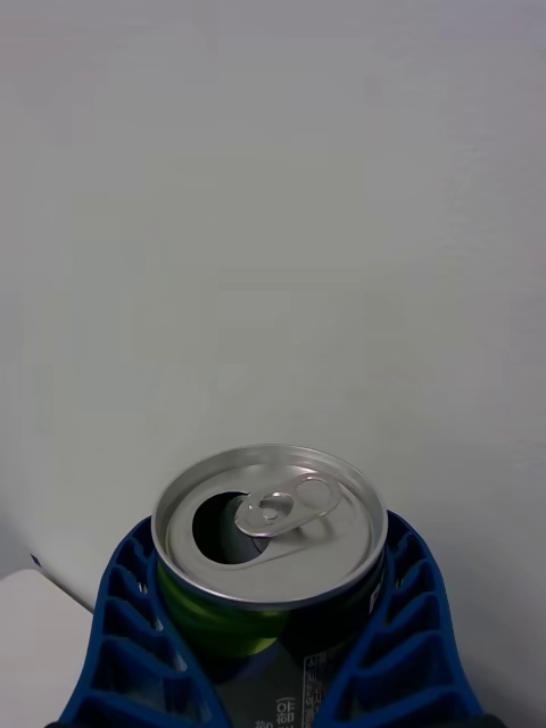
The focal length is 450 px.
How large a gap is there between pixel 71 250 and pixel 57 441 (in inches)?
8.88

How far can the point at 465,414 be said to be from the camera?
17.4 cm

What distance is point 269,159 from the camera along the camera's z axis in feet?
0.613

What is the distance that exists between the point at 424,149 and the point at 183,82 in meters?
0.116

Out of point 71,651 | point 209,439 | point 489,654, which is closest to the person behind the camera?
point 489,654

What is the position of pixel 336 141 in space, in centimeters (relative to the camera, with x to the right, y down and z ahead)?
(2.5, -8.5, 16.7)

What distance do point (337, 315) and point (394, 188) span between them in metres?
0.056

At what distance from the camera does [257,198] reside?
198 millimetres

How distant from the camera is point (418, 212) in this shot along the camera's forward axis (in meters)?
0.159

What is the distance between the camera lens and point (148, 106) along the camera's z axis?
21.7 cm

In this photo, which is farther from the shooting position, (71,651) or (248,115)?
(71,651)

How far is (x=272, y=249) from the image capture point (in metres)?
0.202

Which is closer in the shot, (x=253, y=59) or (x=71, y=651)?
(x=253, y=59)

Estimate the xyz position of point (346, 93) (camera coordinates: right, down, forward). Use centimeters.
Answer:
(2.8, -9.8, 15.9)

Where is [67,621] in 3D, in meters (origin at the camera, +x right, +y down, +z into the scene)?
(-0.257, 0.326, 0.566)

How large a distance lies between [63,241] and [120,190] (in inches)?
3.19

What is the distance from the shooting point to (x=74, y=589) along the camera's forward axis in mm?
608

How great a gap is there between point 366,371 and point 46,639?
58.0cm

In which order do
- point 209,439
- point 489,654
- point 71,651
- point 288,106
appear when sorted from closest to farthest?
point 288,106
point 489,654
point 209,439
point 71,651

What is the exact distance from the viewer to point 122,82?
0.222 meters

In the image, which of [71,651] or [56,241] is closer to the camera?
[56,241]

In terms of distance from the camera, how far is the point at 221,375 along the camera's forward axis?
0.256 metres

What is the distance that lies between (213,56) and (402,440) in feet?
0.599
